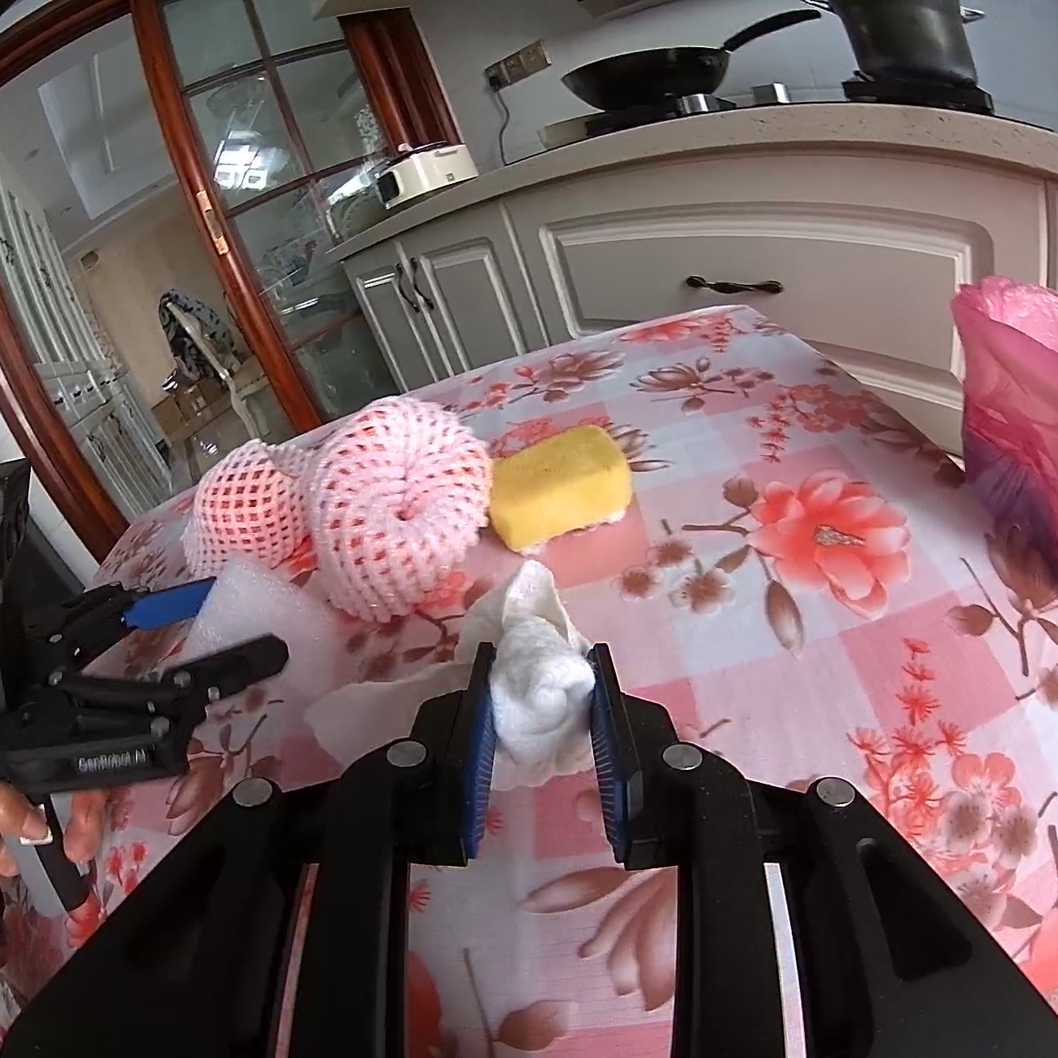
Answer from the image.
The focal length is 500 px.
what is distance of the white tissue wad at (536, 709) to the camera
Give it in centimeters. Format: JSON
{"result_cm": 10.2}
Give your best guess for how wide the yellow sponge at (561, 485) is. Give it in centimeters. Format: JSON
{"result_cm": 6.8}
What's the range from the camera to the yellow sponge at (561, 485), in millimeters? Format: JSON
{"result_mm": 222}
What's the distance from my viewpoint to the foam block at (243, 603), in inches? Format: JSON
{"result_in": 8.0}
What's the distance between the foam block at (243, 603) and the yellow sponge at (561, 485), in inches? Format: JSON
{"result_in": 6.2}
